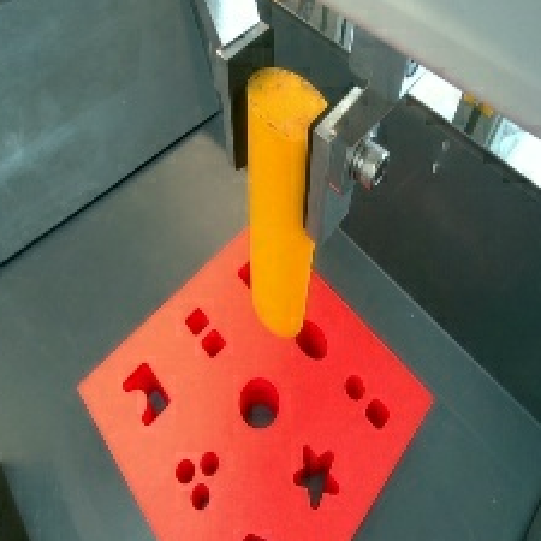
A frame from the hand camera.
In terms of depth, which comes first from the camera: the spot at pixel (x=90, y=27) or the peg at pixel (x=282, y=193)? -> The peg at pixel (x=282, y=193)
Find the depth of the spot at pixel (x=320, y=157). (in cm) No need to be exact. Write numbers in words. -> Eleven centimetres
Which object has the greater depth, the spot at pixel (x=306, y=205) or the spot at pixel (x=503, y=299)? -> The spot at pixel (x=503, y=299)
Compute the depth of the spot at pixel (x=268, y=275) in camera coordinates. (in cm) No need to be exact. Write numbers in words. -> Seventeen centimetres
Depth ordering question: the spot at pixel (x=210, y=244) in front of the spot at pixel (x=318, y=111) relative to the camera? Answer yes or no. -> No
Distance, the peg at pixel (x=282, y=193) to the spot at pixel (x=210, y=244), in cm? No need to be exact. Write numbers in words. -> Thirty-five centimetres
